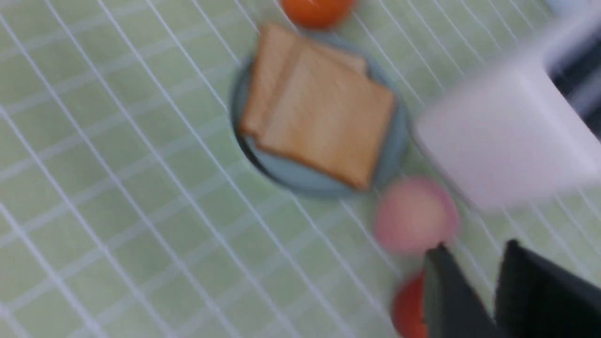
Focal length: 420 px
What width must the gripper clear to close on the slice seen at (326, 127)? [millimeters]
Approximately 111 mm.
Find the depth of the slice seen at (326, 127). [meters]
Approximately 0.415 m.
